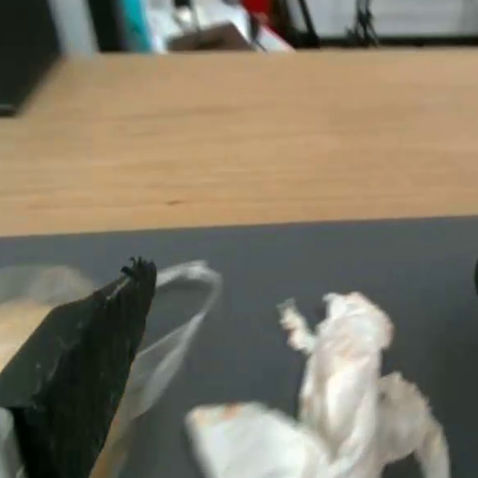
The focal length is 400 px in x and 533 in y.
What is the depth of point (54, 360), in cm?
7.9
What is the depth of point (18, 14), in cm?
36.3
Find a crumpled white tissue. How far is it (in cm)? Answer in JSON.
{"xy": [330, 427], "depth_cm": 15.5}
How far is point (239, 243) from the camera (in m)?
0.256
